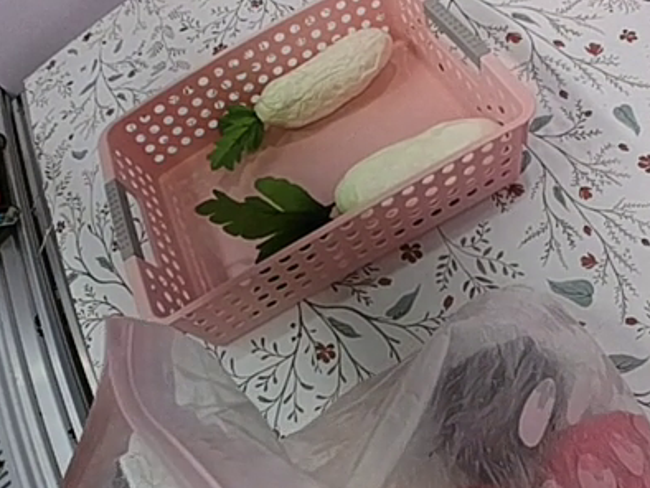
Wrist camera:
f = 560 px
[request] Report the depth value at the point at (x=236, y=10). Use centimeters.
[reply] Around 60.6 cm
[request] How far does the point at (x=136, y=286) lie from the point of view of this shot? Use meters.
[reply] Around 0.366 m
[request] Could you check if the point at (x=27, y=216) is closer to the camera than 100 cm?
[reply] Yep
